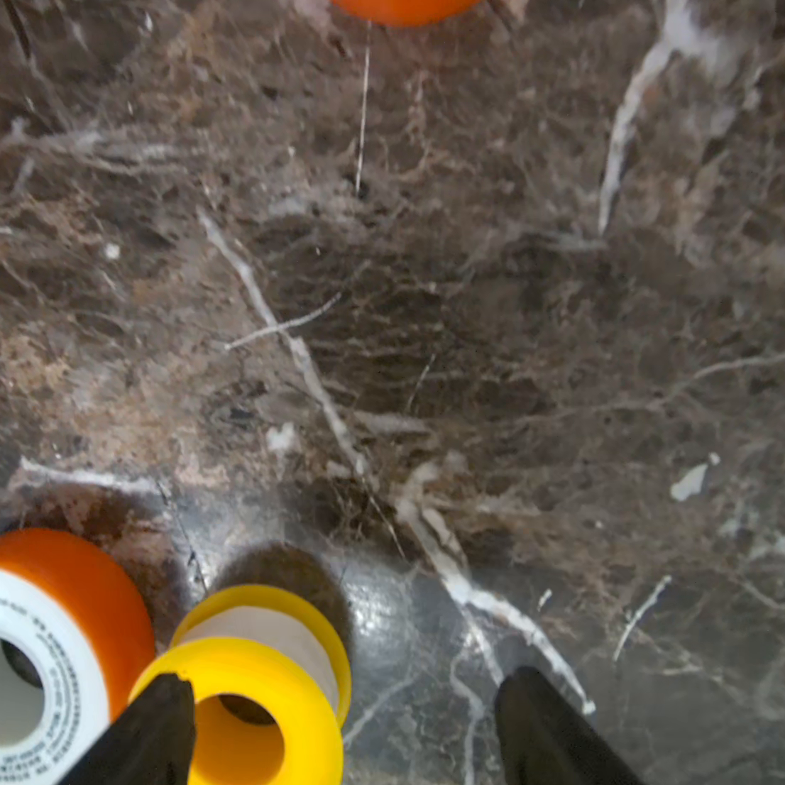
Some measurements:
the plain yellow plastic tape spool at 316,744 along-axis offset from the jaw tips = 0.4 inches
pre-approach end effector alignment for the plain yellow plastic tape spool at 316,744 = 0.3 inches left, 1.3 inches down
